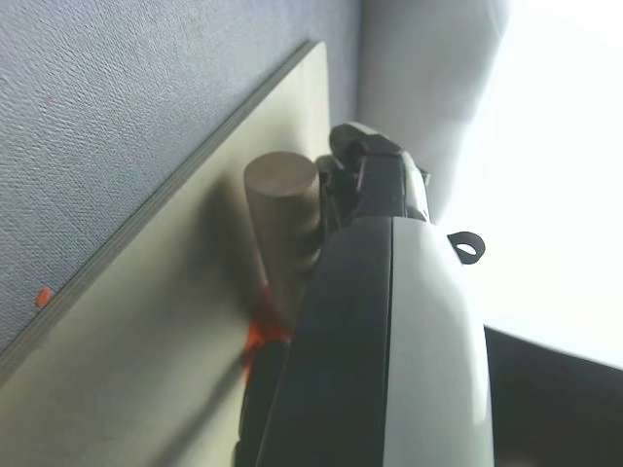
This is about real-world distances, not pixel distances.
The distance from the spot at pixel (x=512, y=228) to the spot at pixel (x=526, y=24) is 204 mm.
Straight-line distance, the spot at pixel (x=250, y=96) to the spot at pixel (x=417, y=108): 183 mm.
Relative to the camera, the spot at pixel (x=407, y=56) sits at a depth of 238 mm.
Measured point to point, the spot at pixel (x=72, y=149) and the spot at pixel (x=407, y=56) are 239 mm apart.
As for the spot at pixel (x=512, y=228) and the spot at pixel (x=250, y=96), the farther away is the spot at pixel (x=512, y=228).
The distance from the camera to the spot at pixel (x=72, y=149) is 68 mm.
The depth of the spot at pixel (x=417, y=108) is 267 mm.
